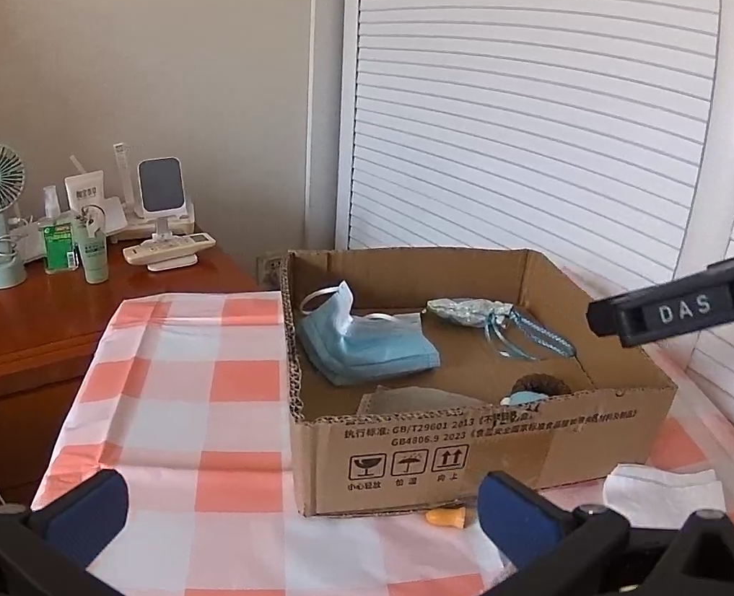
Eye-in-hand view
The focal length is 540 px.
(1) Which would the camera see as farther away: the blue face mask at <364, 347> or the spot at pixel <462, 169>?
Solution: the spot at pixel <462, 169>
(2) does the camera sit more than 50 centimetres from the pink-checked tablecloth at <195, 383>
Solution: no
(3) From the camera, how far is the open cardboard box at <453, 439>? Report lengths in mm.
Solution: 290 millimetres
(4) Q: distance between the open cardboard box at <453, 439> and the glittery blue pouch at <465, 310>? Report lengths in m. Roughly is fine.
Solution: 0.19 metres
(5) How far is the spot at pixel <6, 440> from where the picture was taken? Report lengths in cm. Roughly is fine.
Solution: 54 centimetres
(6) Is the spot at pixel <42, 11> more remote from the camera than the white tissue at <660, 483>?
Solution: yes
